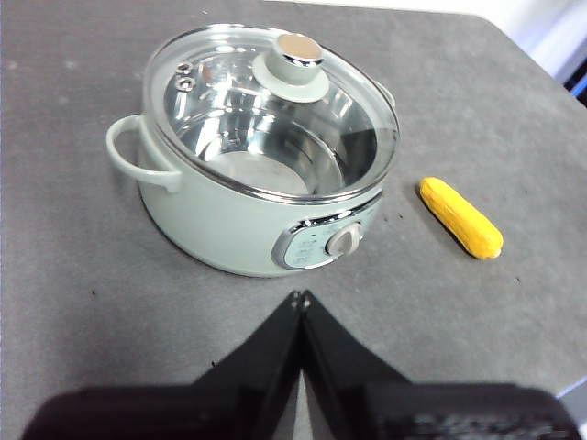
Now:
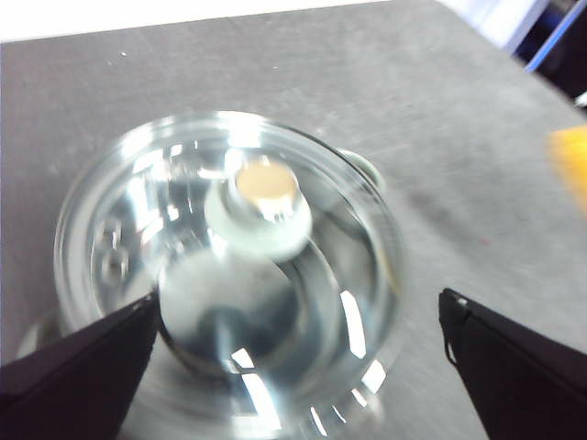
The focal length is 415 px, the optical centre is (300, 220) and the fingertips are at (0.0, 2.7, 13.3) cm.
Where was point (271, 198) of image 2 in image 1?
[300, 57]
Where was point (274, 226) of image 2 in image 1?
[300, 82]
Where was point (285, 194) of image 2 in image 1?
[312, 56]
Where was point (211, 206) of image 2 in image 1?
[258, 66]
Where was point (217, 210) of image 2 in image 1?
[262, 69]
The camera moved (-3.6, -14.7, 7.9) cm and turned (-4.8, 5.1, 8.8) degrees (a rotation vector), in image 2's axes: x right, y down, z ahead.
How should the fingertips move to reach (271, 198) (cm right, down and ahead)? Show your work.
Match in image 1: (300, 57)
Lens distortion: small
With the camera's turn undone = (300, 57) rotated by (4.8, -5.1, -8.8) degrees = (234, 19)
Parallax in y = 19 - 198 = -179 px
Pixels from centre = 19 - 220 = -201 px
Depth = (focal length * move down - pixels from centre * move ahead) / parallax = (415 * (-14.7) - (-201) * 7.9) / (-179) = (-6100.5 - (-1587.9)) / (-179) = -4512.6 / (-179) = 25.2 cm
Right of the camera = (x - centre x) * depth / focal length = (271 - 300) * 25.2 / 415 = -1.8 cm
Down from the camera = (y - centre y) * depth / focal length = (198 - 220) * 25.2 / 415 = -1.3 cm
Offset = (right, down, depth) - fingertips = (-1.8, -1.3, 25.2) - (0.0, 2.7, 13.3) = (-1.8, -4.0, 11.9) cm
Would closing now pinch that exact spot? no
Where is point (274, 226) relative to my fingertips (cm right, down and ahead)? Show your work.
Match in image 1: (300, 82)
Lens distortion: small
With the camera's turn undone = (300, 82) rotated by (4.8, -5.1, -8.8) degrees = (238, 46)
Parallax in y = 46 - 226 = -180 px
Pixels from centre = 46 - 220 = -174 px
Depth = (focal length * move down - pixels from centre * move ahead) / parallax = (415 * (-14.7) - (-174) * 7.9) / (-180) = (-6100.5 - (-1374.6)) / (-180) = -4725.9 / (-180) = 26.3 cm
Right of the camera = (x - centre x) * depth / focal length = (274 - 300) * 26.3 / 415 = -1.6 cm
Down from the camera = (y - centre y) * depth / focal length = (226 - 220) * 26.3 / 415 = 0.4 cm
Offset = (right, down, depth) - fingertips = (-1.6, 0.4, 26.3) - (0.0, 2.7, 13.3) = (-1.6, -2.3, 13.0) cm
Would closing now pinch that exact spot? no
